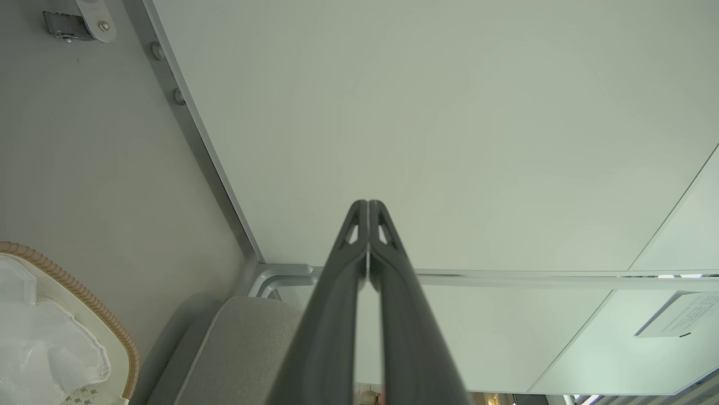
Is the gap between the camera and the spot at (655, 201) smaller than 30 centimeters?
no

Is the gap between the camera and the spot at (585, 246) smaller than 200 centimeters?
yes

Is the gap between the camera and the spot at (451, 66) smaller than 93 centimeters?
yes

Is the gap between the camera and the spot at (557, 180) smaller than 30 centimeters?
no

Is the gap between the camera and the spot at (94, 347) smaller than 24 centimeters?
no

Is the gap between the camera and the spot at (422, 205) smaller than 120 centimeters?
yes

